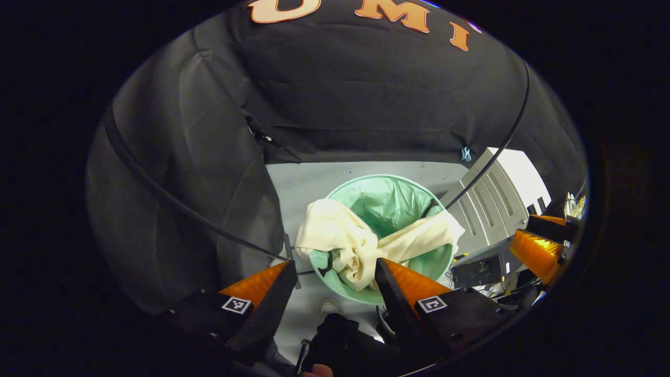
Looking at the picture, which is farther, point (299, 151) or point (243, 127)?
point (299, 151)

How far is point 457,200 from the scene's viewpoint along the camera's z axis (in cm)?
70.3

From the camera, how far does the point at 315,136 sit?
0.961 metres

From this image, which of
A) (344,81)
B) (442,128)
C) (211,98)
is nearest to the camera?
(211,98)

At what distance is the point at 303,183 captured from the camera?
3.465ft

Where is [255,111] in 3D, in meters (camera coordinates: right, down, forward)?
(-0.429, -0.487, 0.747)

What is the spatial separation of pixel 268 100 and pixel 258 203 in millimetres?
605

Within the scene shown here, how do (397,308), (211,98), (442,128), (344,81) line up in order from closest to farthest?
(397,308), (211,98), (344,81), (442,128)

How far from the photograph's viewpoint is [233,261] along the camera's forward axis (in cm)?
58.3

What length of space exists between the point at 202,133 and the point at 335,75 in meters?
0.638

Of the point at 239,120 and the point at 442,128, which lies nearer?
the point at 239,120

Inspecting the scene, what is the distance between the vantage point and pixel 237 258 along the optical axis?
1.990ft

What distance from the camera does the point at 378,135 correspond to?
94.8cm

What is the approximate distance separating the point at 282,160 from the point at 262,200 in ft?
1.320

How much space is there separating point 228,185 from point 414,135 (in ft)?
3.473

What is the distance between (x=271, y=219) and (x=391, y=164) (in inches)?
35.18

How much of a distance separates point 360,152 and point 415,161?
17.51 inches

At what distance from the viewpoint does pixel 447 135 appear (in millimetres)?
861

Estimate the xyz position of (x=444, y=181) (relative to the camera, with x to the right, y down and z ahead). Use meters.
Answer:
(0.827, -0.074, 1.069)

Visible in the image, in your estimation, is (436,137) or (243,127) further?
(436,137)

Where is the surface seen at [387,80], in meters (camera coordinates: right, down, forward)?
(0.252, -0.596, 0.611)

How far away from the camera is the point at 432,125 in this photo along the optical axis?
80.9 centimetres

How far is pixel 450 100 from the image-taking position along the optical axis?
0.618m
